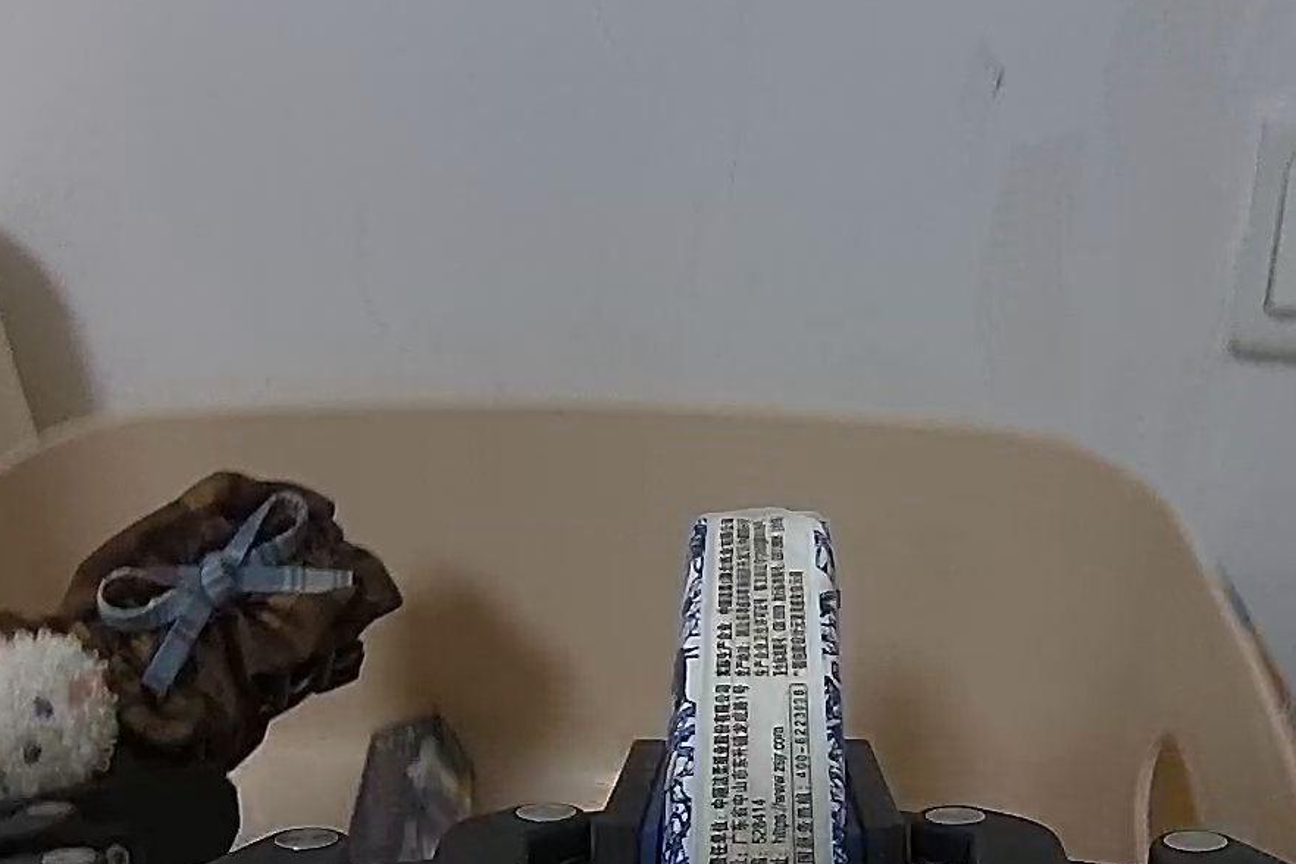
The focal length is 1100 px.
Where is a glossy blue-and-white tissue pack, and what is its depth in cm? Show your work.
Pixel: (757, 706)
Edges: (664, 789), (845, 789)
Apparent size = 845 − 664 = 181 px
Real size ≈ 1.7 cm
Distance from the camera = focal length × real size / apparent size = 1100 × 1.7 / 181 = 10.3 cm
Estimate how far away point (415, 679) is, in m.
0.299
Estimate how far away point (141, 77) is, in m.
0.292
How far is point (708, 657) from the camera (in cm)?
11.8
